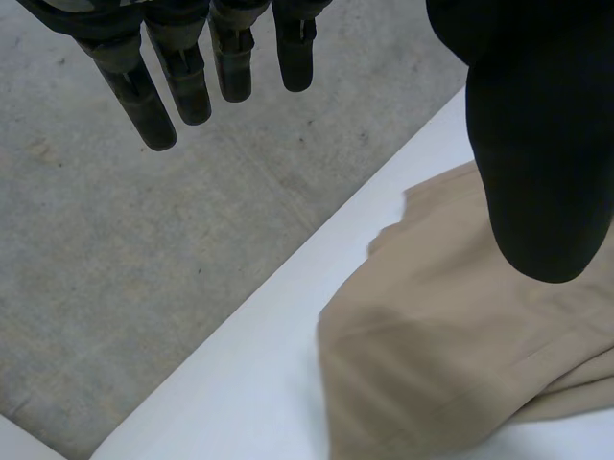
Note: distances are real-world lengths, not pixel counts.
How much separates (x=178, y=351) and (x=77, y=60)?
509 millimetres

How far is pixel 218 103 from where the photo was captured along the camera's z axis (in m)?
0.670

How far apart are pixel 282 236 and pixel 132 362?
34.7cm

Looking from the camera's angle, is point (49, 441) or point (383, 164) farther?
point (383, 164)

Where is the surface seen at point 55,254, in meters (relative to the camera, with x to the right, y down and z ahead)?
(-0.401, 0.034, 0.593)

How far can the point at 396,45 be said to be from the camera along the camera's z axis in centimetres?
80.2

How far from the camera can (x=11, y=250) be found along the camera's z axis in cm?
57.1

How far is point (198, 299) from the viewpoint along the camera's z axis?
68.2 cm

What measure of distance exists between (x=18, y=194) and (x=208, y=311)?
35.2 centimetres

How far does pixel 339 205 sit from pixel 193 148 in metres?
0.305

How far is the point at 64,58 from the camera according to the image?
22.74 inches

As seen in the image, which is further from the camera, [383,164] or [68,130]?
[383,164]

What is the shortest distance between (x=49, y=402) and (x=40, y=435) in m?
0.055

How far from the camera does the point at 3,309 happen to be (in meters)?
0.573

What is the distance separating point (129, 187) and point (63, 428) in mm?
413

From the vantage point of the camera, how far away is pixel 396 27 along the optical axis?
79.8 centimetres

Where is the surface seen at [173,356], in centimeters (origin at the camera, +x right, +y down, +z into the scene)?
(-24.1, 22.1, 67.2)

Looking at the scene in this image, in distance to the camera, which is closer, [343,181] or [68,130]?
[68,130]

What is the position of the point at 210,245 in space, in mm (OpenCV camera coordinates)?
(-177, 23, 684)

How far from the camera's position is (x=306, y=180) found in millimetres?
746

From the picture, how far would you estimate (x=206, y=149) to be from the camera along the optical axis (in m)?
0.670
